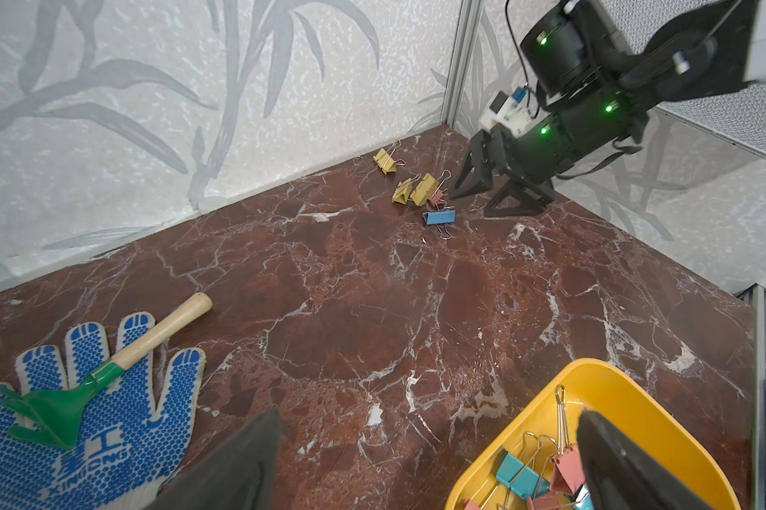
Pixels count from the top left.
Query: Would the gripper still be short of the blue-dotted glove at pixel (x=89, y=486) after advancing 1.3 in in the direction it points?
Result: yes
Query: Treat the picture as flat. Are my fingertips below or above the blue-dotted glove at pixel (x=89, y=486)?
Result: above
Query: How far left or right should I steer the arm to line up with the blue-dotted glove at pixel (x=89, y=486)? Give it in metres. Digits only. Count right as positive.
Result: -0.258
